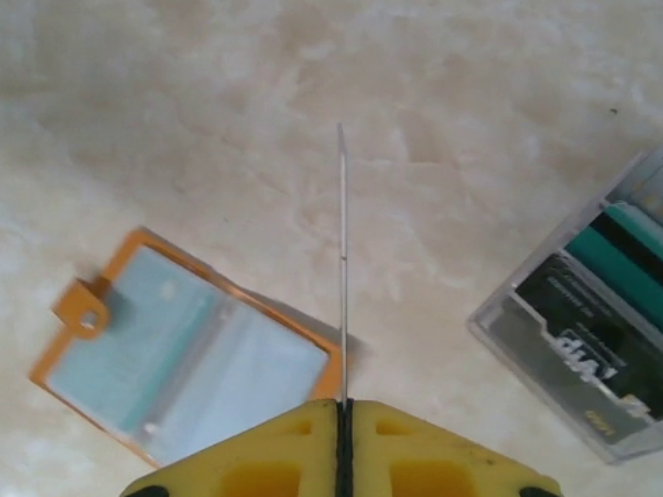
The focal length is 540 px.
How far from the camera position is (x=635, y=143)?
33.5cm

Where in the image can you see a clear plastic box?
[629, 330]

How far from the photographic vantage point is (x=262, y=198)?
338mm

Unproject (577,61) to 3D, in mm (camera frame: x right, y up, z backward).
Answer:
(168, 127, -354)

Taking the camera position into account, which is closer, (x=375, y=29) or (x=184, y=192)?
(x=184, y=192)

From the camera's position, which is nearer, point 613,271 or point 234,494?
point 234,494

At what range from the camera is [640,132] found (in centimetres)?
33.7

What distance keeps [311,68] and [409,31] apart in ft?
0.243

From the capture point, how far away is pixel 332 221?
331mm

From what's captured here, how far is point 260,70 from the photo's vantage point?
1.200 ft

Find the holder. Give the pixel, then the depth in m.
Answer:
(187, 364), 0.301 m

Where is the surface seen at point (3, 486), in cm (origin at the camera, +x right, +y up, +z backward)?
(-17.8, -12.9, -29.7)

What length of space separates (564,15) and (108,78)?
0.324 m

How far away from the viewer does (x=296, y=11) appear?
0.379 m

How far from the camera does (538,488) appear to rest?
0.209 ft

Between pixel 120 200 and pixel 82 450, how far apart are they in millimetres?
148

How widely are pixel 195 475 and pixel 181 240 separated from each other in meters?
0.278

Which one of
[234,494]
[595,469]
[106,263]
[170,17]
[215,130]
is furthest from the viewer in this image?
[170,17]

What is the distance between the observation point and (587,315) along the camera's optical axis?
0.261m
